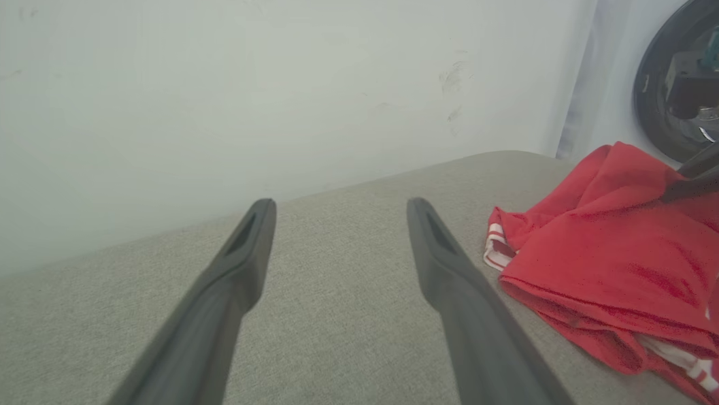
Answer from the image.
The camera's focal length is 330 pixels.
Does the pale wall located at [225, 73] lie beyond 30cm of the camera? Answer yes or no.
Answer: Yes.
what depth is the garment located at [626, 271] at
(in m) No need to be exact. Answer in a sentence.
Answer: From where the picture was taken, the garment located at [626, 271] is about 0.25m away.
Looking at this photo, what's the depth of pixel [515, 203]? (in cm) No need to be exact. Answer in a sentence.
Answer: The distance from the camera to pixel [515, 203] is 43cm.
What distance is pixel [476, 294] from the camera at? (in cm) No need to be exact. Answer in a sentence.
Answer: In camera coordinates, pixel [476, 294] has a depth of 7cm.
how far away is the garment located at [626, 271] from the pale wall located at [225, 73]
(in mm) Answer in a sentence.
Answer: Taking depth into account, the pale wall located at [225, 73] and the garment located at [626, 271] are 554mm apart.
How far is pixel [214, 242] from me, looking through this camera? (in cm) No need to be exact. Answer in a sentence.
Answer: Pixel [214, 242] has a depth from the camera of 37cm.
